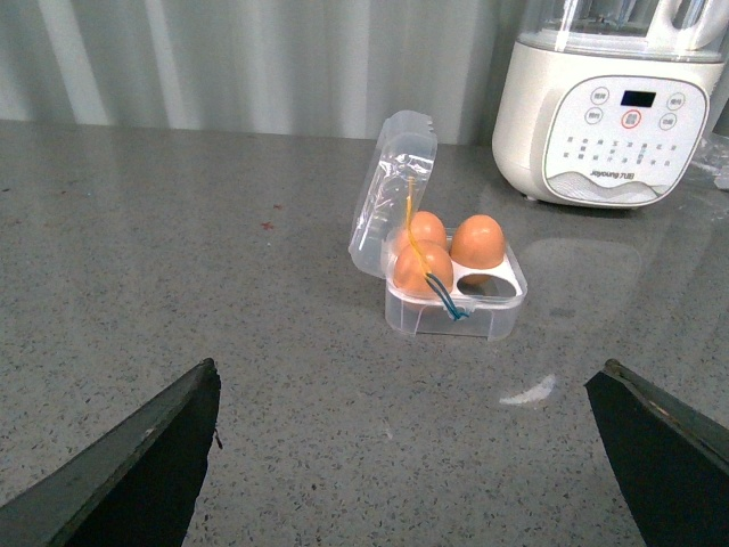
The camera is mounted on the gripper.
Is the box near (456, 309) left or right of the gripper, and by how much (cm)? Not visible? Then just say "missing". The TCP must translate sideways to align with the box near (456, 309), by 5.3 cm right.
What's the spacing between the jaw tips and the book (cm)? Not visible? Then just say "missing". missing
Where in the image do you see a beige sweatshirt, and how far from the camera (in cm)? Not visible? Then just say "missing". missing
